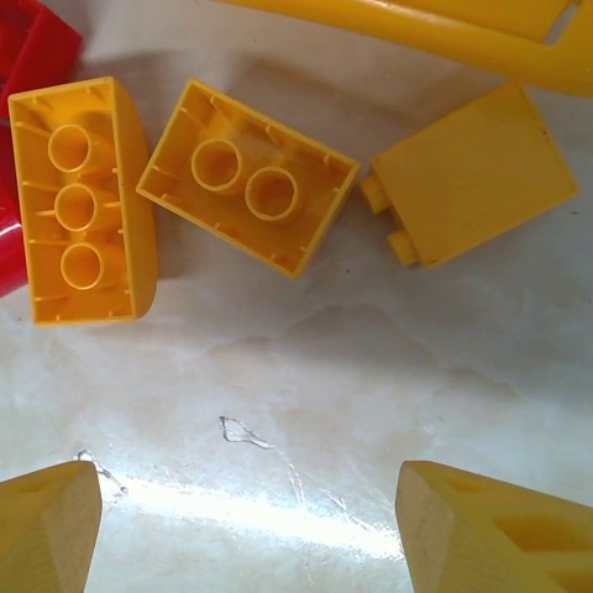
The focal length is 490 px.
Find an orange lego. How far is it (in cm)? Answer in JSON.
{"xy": [230, 169], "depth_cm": 12.9}
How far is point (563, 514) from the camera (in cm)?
6.9
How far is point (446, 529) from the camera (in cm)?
7.3
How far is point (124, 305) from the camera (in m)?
0.132
